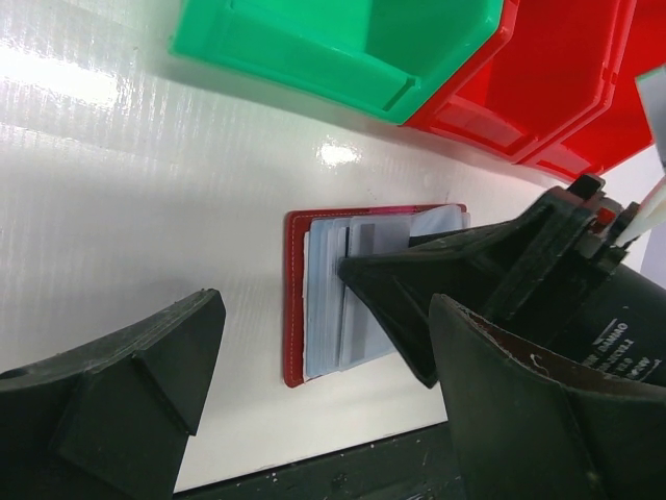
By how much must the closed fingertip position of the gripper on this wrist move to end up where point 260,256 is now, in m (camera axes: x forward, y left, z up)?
(0.068, 0.036, 0.015)

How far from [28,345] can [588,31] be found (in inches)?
13.47

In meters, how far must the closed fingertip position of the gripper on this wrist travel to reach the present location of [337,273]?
0.09

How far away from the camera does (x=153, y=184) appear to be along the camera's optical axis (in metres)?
0.18

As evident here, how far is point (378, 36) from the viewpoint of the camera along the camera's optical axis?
21.9 cm

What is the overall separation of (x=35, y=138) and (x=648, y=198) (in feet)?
0.76

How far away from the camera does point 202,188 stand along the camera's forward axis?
19.1 centimetres

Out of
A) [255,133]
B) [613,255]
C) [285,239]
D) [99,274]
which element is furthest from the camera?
[285,239]

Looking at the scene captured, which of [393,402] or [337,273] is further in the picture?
[393,402]

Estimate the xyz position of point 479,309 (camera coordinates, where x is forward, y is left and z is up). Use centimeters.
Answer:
(17.2, -6.0, -2.4)

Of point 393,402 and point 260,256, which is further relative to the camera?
point 393,402

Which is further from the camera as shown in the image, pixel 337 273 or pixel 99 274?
pixel 337 273

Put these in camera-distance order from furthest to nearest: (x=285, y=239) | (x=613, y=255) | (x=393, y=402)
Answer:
(x=393, y=402) > (x=285, y=239) > (x=613, y=255)

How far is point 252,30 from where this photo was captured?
0.482 feet

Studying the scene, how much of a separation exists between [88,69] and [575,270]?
0.20 metres

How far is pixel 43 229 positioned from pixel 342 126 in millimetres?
154

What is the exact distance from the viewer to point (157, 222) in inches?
7.14

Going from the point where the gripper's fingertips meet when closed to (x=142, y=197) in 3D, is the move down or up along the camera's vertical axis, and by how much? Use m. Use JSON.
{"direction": "up", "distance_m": 0.041}

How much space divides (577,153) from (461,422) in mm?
296

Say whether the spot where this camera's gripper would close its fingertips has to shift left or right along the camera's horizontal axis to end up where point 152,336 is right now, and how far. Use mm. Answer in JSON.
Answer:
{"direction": "left", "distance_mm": 40}

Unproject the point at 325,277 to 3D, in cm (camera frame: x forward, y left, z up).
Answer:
(23.6, 0.7, -1.4)

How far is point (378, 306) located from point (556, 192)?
4.06 inches

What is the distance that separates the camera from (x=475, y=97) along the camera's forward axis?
291 millimetres

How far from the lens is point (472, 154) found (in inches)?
12.24

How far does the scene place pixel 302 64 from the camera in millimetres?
166

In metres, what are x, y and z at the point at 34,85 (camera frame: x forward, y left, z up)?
(0.146, 0.110, 0.061)

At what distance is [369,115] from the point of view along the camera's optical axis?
0.670ft
